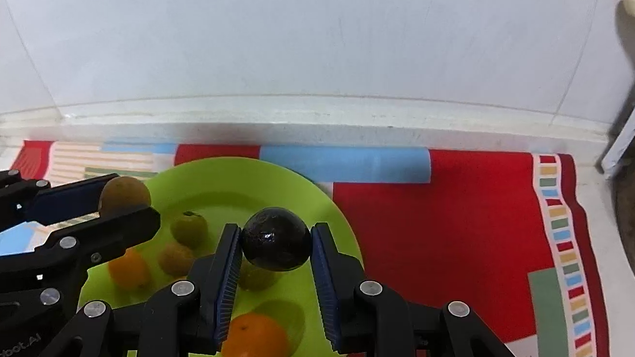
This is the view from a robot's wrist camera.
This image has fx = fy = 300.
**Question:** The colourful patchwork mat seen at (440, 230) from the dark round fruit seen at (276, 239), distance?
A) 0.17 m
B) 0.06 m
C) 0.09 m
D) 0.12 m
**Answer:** A)

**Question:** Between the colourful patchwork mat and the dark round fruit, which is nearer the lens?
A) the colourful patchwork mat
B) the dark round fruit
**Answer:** B)

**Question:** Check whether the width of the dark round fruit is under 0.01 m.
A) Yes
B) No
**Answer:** B)

